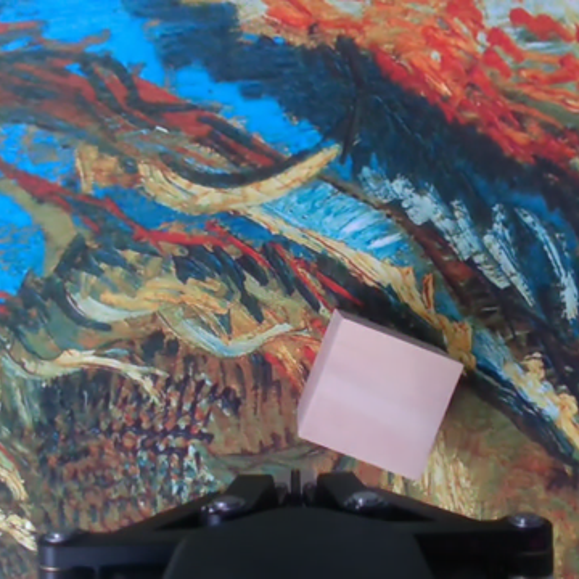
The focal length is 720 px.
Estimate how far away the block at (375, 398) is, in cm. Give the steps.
Actual size ~ 5.9 cm
Edge pixels: (354, 456), (400, 334)
Size in the image = sqrt((400 - 354)**2 + (456 - 334)**2) = 130 px
Distance from the camera = focal length * actual size / size in the image = 720 * 5.9 / 130 = 32.7 cm
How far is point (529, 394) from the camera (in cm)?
38.7
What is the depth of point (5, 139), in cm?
37.2
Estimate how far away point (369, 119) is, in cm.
37.6
